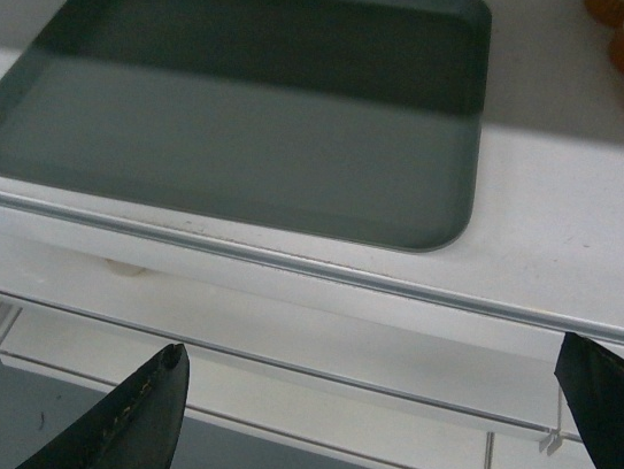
Does the camera see the point at (275,93) at a greater distance than the point at (501,244)? (Y/N)
Answer:
Y
Does the camera see the point at (588,344) at a greater distance than the point at (601,97)? (Y/N)
Answer:
N
Does the camera see the point at (390,263) at a greater distance than the point at (51,125)? (Y/N)
Answer:
N
Next, the distance between the point at (390,263) and the point at (275,93). [mm]
Answer:
162mm
How far into the scene is the point at (75,164), counting from the camera? [mm]
Answer:
322mm
Report the point-to-point distance between the point at (501,244) and the point at (588,344). [mm]
Answer:
181mm
How much is the distance from the point at (601,97) to the point at (51,125)? [mm]
Answer:
397mm
